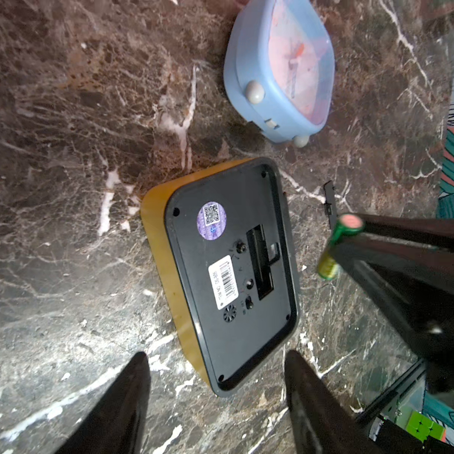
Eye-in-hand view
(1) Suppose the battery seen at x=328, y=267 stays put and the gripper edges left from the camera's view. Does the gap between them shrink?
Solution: no
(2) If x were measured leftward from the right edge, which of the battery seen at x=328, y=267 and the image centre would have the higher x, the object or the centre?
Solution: the centre
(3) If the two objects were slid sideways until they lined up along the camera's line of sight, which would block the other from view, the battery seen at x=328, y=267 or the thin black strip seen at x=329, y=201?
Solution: the battery
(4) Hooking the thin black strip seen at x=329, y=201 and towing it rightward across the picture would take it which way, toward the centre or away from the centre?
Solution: away from the centre
